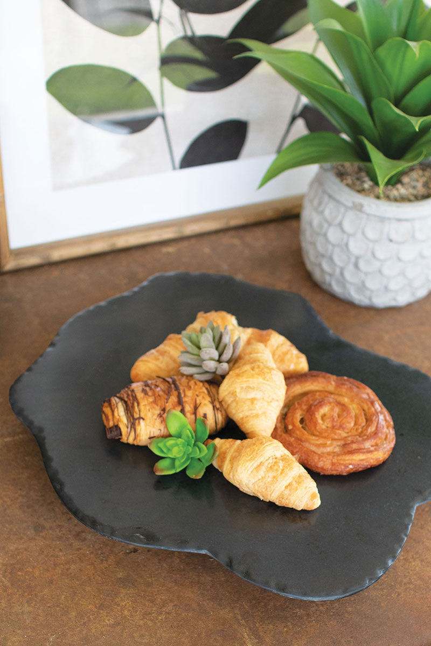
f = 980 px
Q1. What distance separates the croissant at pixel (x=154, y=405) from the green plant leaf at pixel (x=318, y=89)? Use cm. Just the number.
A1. 31

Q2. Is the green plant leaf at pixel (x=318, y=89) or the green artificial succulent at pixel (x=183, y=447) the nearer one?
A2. green artificial succulent

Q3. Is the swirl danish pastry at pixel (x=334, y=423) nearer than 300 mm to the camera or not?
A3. nope

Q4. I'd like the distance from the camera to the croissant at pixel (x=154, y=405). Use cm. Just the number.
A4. 73

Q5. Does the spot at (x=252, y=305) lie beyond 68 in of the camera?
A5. nope

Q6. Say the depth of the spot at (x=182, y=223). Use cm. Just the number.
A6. 99

